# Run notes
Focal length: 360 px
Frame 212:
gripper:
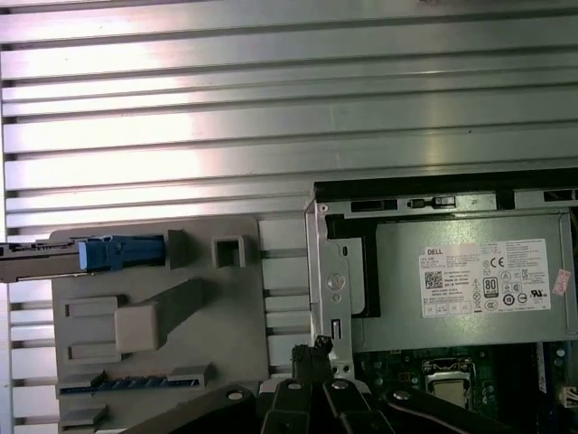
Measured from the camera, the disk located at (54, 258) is 0.22 m away.
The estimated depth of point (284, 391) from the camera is 0.11 m.
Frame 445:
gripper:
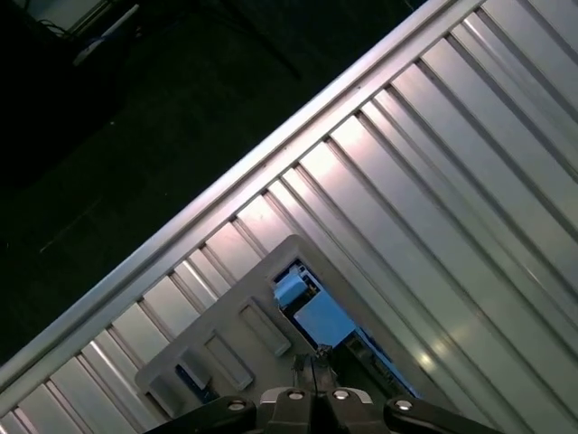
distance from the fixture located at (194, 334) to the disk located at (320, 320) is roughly 0.19 m
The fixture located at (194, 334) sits 0.33 m from the camera.
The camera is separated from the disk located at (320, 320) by 0.18 m.
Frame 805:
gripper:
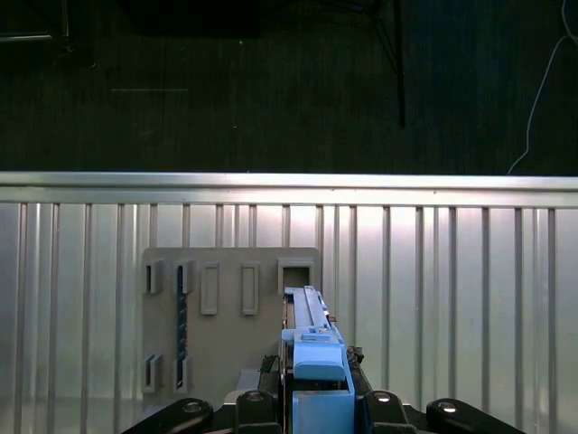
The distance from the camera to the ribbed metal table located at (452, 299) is 0.42 m.
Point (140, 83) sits 1.24 m from the camera.
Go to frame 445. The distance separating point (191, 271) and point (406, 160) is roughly 0.23 m.
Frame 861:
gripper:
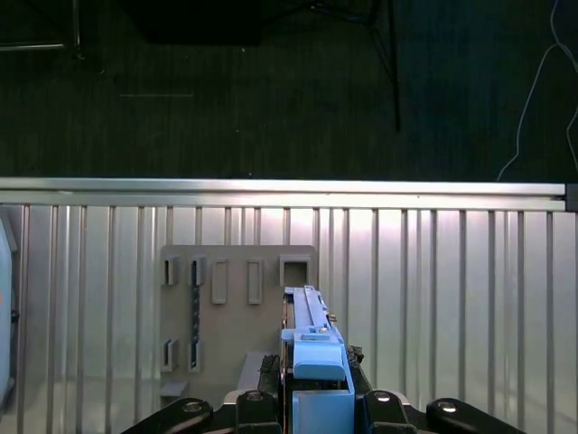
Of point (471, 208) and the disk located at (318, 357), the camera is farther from point (471, 208).
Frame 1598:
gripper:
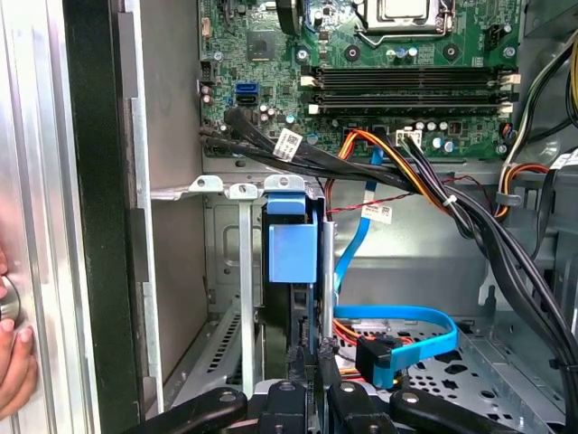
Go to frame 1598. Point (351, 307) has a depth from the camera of 0.22 m.
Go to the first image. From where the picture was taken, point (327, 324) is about 0.20 m away.
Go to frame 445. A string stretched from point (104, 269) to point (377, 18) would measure 1.19 m.
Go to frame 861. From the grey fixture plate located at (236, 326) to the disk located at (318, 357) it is 0.36 m.
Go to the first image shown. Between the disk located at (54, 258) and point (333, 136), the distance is 0.27 m.
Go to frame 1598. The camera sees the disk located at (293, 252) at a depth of 0.16 m.
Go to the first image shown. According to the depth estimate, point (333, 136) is 0.37 m from the camera.
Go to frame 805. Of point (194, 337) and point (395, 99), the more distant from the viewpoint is point (395, 99).
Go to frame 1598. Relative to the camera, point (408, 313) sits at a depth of 0.20 m.
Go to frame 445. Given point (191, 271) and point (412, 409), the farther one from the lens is point (191, 271).
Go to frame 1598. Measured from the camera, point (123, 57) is 0.14 m away.
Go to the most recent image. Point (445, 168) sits 0.29 m from the camera.
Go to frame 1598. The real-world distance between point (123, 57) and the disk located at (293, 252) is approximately 0.10 m.
